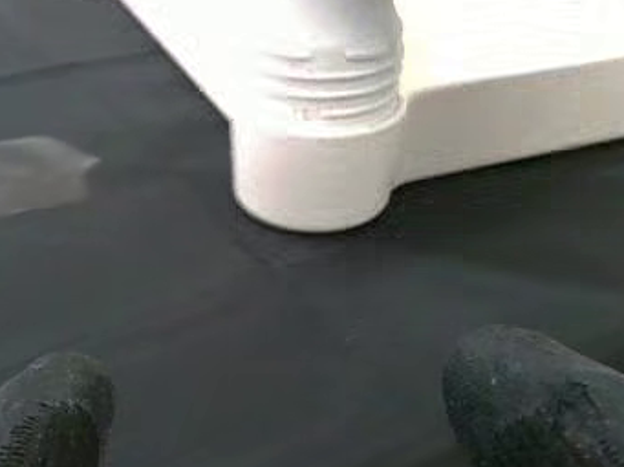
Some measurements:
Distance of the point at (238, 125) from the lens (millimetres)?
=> 254 millimetres
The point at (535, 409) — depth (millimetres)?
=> 80 millimetres
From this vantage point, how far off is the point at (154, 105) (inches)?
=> 14 inches
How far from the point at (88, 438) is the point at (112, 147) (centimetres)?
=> 24 centimetres
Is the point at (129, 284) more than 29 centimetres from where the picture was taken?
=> No
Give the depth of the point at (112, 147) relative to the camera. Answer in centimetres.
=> 31 centimetres
